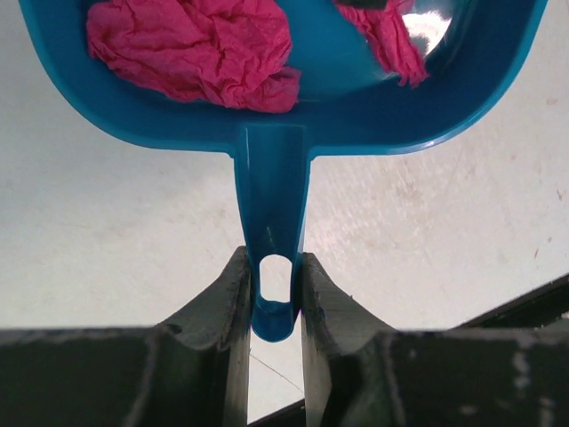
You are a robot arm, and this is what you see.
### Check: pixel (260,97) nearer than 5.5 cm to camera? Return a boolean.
False

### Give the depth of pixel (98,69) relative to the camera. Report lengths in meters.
0.104 m

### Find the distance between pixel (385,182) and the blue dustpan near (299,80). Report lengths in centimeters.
12.8 cm

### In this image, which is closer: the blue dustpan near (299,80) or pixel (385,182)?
The blue dustpan near (299,80)

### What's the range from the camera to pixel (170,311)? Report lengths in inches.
9.6 in

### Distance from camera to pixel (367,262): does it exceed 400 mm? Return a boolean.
False

